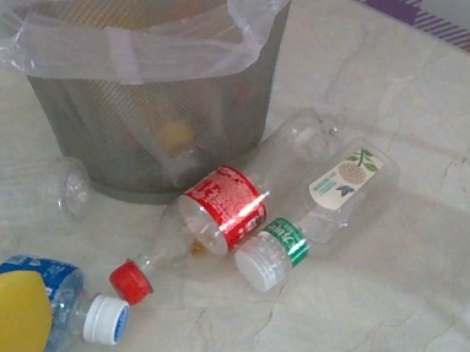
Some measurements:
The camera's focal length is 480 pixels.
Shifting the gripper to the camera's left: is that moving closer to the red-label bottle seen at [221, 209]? yes
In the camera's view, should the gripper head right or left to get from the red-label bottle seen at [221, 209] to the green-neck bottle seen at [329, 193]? right
